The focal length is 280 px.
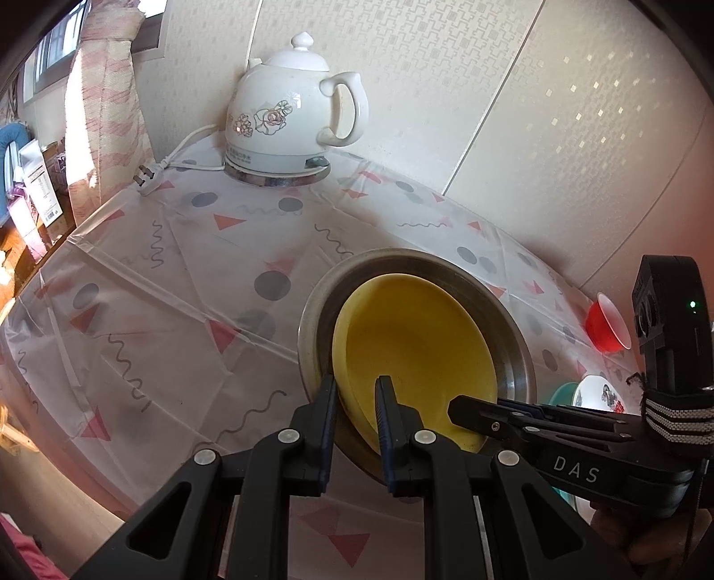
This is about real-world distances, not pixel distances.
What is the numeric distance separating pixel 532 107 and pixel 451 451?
18.13 inches

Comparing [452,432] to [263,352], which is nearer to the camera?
[452,432]

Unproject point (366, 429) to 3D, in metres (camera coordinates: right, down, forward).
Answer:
(0.005, 0.051, 0.111)

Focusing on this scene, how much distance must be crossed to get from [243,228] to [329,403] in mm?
215

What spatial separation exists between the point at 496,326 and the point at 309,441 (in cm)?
18.2

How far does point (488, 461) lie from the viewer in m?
0.069

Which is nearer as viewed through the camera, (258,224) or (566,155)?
(258,224)

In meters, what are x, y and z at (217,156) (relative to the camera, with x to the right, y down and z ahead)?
(-0.199, -0.226, 0.314)

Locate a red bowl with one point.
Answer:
(607,323)

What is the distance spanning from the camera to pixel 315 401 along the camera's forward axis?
10.0 cm

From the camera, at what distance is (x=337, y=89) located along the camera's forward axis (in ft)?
0.780

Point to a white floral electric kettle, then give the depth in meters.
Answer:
[285,116], 0.232 meters

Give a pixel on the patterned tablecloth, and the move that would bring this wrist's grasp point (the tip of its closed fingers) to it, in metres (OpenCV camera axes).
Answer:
(178, 268), offset (-0.153, -0.073, 0.069)

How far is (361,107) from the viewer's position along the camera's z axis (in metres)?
0.224

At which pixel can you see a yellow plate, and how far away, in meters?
[415, 343], 0.186 meters

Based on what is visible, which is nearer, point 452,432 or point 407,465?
point 407,465

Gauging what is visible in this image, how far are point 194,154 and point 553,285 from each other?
614 millimetres

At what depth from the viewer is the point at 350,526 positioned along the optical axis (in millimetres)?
133

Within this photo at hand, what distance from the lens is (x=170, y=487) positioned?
0.164ft

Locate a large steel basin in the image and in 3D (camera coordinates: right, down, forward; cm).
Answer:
[513,357], at (12.5, 3.6, 18.9)

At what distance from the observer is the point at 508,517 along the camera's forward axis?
0.045 metres

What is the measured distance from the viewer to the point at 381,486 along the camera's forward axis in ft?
0.504
